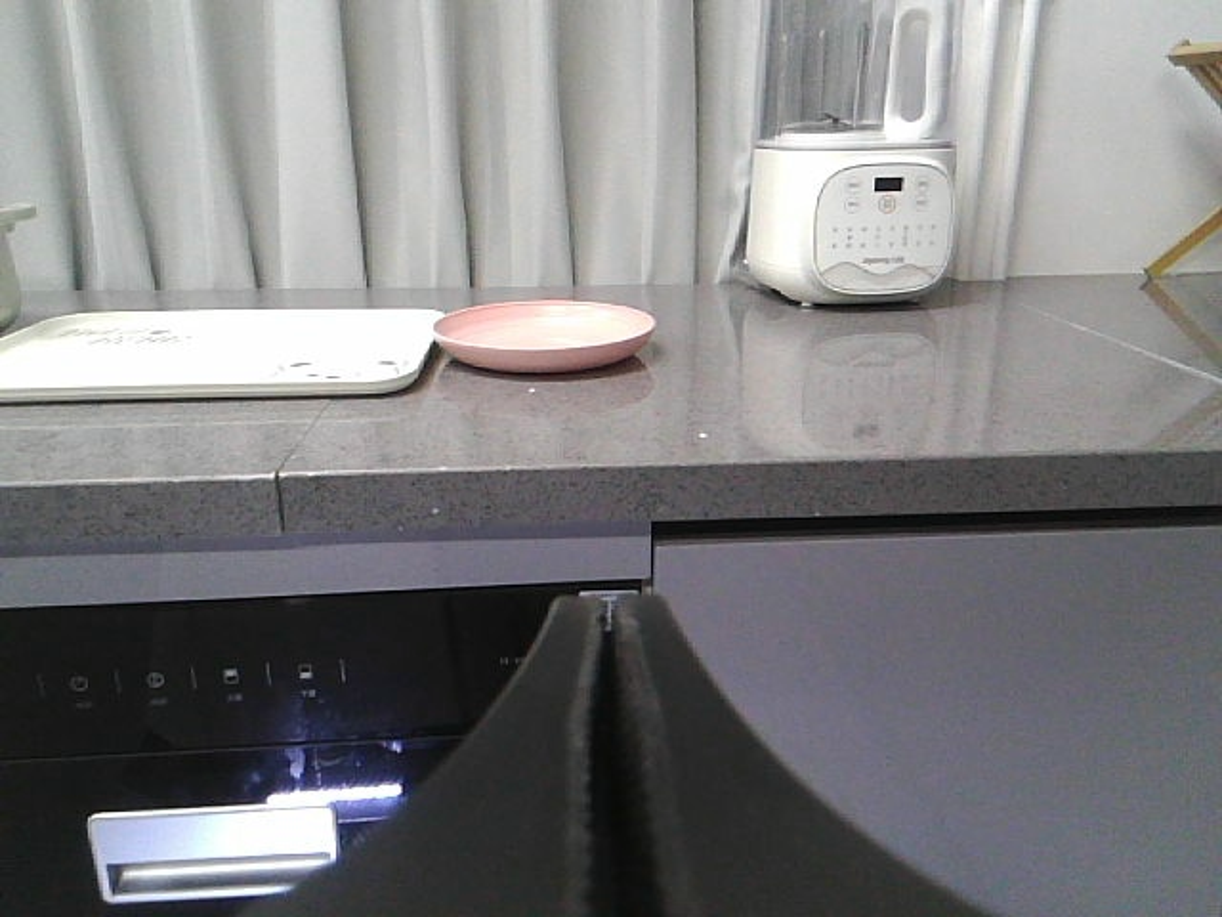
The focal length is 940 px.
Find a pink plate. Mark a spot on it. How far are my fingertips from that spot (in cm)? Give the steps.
Where the fingertips would meet: pixel (613, 664), depth ~ 12.0 cm
Pink plate: pixel (541, 335), depth ~ 88.8 cm
Forward = object depth - fingertip depth = 88.8 - 12.0 = 76.8 cm
Right of the fingertips ~ -6.7 cm
Down from the fingertips ~ -11.8 cm
Total distance = sqrt(forward**2 + right**2 + down**2) = sqrt(76.8**2 + (-6.7)**2 + (-11.8)**2) = 78.0 cm
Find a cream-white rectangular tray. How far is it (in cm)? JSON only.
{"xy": [205, 352], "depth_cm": 83.1}
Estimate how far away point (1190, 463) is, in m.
0.606
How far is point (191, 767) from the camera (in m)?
0.642
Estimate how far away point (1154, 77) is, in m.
1.162
